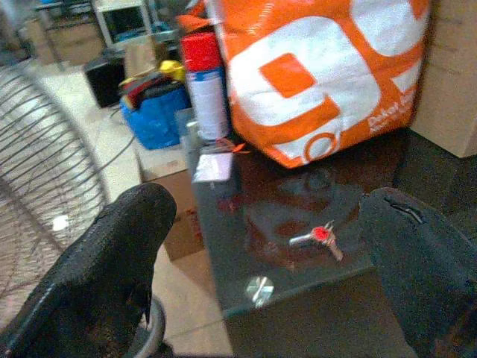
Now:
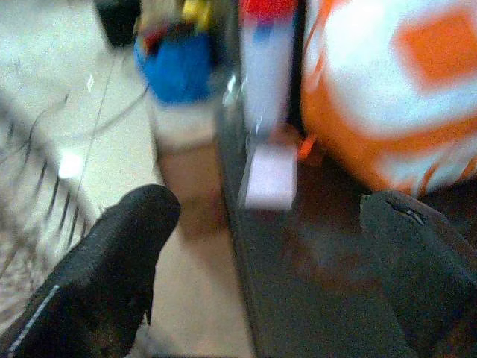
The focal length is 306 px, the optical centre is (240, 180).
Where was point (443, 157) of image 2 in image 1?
[310, 137]
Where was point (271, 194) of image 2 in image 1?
[215, 176]
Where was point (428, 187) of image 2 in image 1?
[310, 159]
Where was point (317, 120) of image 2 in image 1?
[240, 126]
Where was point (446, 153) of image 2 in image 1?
[310, 134]
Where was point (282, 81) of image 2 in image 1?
[219, 106]
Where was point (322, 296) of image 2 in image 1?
[243, 226]
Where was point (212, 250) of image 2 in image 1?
[195, 263]
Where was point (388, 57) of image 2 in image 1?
[260, 82]
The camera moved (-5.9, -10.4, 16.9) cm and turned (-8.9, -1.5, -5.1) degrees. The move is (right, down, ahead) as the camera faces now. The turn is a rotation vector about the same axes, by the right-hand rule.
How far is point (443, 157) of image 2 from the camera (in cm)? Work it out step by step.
Match in image 1: (310, 137)
Lens distortion: small
Corrected for the turn = (310, 137) rotated by (8.9, 1.5, 5.1) degrees = (327, 94)
Parallax in x = 327 − 443 = -116 px
Pixels from centre = 327 − 240 = 87 px
Depth = (focal length × move right − pixels from centre × move ahead) / parallax = (306 × (-5.9) − 87 × 16.9) / (-116) = (-1805.4 − 1470.3) / (-116) = -3275.7 / (-116) = 28.2 cm
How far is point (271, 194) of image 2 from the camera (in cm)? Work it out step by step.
Match in image 1: (215, 176)
Lens distortion: small
Corrected for the turn = (215, 176) rotated by (8.9, 1.5, 5.1) degrees = (225, 126)
Parallax in y = 126 − 194 = -68 px
Pixels from centre = 126 − 180 = -54 px
Depth = (focal length × move down − pixels from centre × move ahead) / parallax = (306 × (-10.4) − (-54) × 16.9) / (-68) = (-3182.4 − (-912.6)) / (-68) = -2269.8 / (-68) = 33.4 cm
